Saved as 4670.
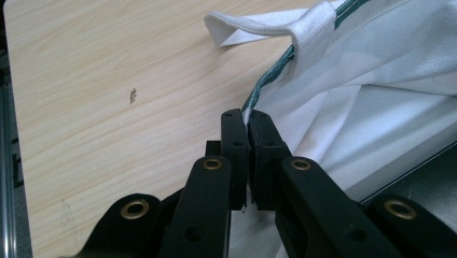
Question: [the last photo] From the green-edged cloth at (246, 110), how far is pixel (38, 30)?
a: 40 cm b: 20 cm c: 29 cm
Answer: c: 29 cm

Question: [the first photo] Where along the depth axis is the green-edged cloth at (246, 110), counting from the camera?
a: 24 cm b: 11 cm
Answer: b: 11 cm

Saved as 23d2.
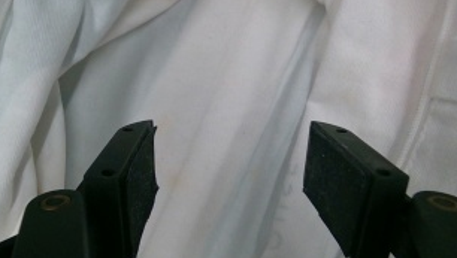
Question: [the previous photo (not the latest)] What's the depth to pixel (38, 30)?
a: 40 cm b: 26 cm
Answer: b: 26 cm

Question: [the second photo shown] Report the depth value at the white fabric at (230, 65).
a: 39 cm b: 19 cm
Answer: b: 19 cm

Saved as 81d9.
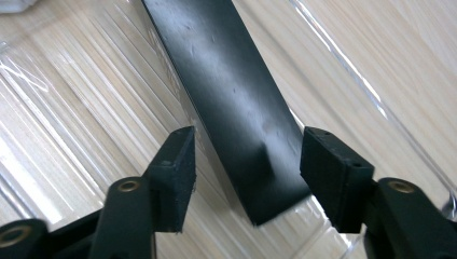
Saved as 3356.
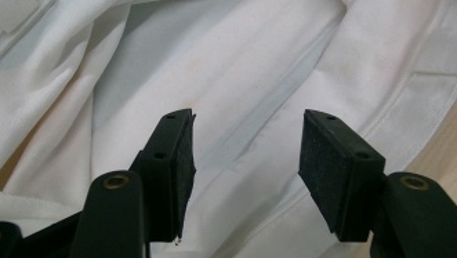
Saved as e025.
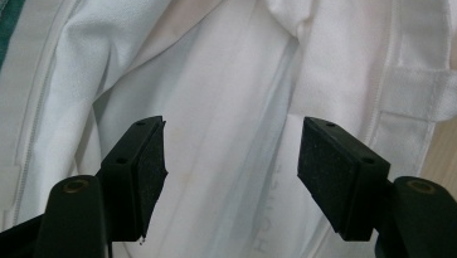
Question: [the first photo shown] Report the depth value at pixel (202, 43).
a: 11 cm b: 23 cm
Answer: b: 23 cm

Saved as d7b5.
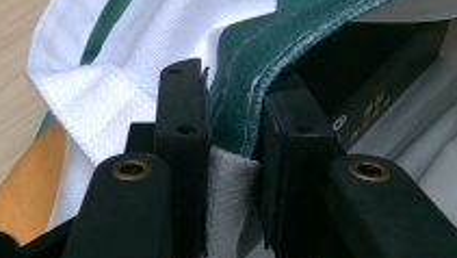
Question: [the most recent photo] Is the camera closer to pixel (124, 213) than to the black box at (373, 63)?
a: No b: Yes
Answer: b: Yes

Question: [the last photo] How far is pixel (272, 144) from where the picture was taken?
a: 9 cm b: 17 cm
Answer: a: 9 cm

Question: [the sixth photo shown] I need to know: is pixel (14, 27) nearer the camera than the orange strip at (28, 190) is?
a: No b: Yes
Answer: a: No

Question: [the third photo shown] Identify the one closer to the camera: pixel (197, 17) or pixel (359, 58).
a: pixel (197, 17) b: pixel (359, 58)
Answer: a: pixel (197, 17)

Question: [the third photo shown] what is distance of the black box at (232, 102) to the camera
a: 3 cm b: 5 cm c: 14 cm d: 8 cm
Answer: c: 14 cm

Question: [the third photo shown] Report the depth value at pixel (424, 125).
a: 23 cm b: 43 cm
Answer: a: 23 cm

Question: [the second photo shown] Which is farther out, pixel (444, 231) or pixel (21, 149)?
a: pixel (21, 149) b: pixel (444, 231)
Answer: a: pixel (21, 149)

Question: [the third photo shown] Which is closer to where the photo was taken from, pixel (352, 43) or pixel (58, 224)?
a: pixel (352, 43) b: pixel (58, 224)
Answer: b: pixel (58, 224)

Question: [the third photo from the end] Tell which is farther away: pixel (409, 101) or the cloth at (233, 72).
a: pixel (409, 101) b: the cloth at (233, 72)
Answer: b: the cloth at (233, 72)

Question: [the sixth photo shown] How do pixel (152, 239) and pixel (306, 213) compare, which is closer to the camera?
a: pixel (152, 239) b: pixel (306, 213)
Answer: a: pixel (152, 239)

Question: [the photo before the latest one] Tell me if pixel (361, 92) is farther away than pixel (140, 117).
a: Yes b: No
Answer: b: No

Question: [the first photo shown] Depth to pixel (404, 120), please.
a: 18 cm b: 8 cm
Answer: a: 18 cm

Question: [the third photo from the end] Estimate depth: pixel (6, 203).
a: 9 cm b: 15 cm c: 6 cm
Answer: b: 15 cm

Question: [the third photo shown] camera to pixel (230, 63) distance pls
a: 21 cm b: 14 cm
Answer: b: 14 cm

